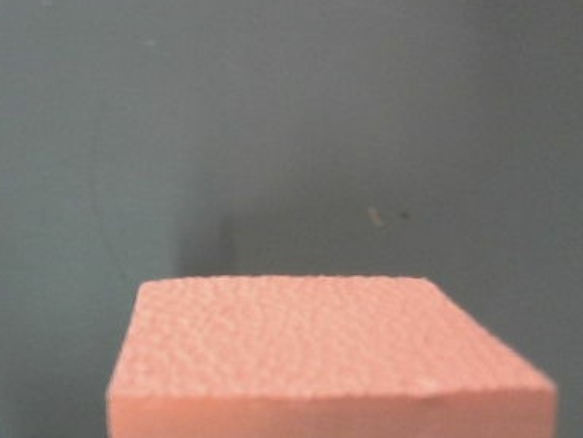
Query: Estimate the real-world distance between the spot at pixel (71, 211) and the spot at pixel (454, 416). A rough figure will do.
Result: 11 cm
Query: Estimate the real-world distance between the spot at pixel (356, 375) and the spot at pixel (43, 196). A rough figure will do.
Result: 10 cm
Query: Estimate the real-world distance between the spot at pixel (539, 160) and the spot at pixel (555, 200). A rough figure will do.
Result: 1 cm
